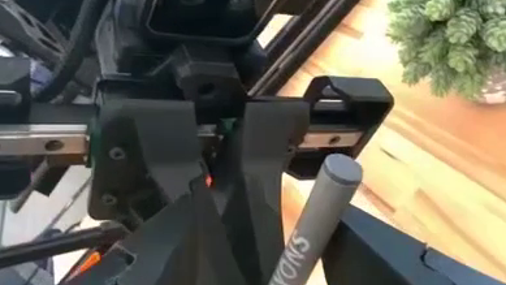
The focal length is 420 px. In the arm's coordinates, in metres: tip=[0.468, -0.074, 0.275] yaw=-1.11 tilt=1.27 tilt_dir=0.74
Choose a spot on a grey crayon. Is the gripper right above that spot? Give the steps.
Grey crayon: at (298, 253)
Where the gripper would land: below the image
Error right in the image ≈ 0.008 m
Error up in the image ≈ -0.016 m (measured parallel to the ground, though from here the point appears above the landing spot)
Image right, in the arm's axes = (cos(yaw), sin(yaw)) = (cos(-1.11), sin(-1.11)) = (0.445, -0.896)
Image up, in the arm's axes = (-sin(yaw), cos(yaw)) = (0.896, 0.445)
Move = error right * image right + error up * image up = 0.008 * (0.445, -0.896) + (-0.016) * (0.896, 0.445) = (-0.011, -0.014) m
New position = tip + move = (0.468, -0.074) + (-0.011, -0.014) = (0.457, -0.088) m
Distance to move = sqrt((-0.011)^2 + (-0.014)^2) = 0.018 m
Lined up (within 0.02 m)? 0.018 < 0.02, so yes
